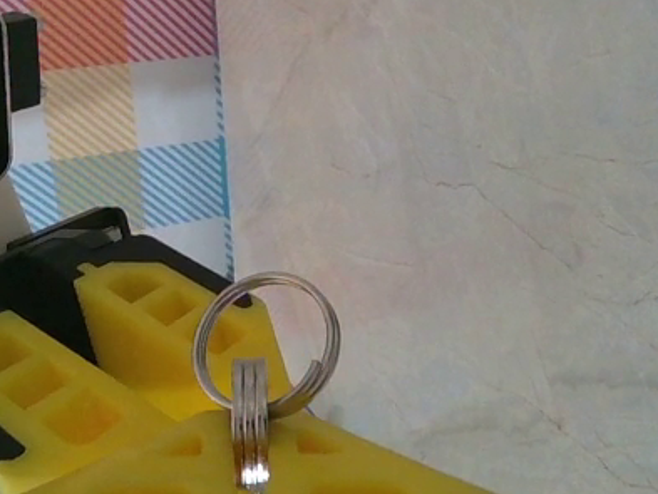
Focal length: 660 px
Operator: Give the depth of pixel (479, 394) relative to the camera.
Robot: 0.324 meters.
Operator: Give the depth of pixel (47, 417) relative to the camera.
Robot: 0.106 meters.
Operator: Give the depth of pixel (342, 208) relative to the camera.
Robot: 0.417 meters.
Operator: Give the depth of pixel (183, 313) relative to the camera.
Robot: 0.138 meters.
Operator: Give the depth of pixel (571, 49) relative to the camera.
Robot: 0.233 meters.
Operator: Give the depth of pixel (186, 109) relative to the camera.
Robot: 0.653 meters.
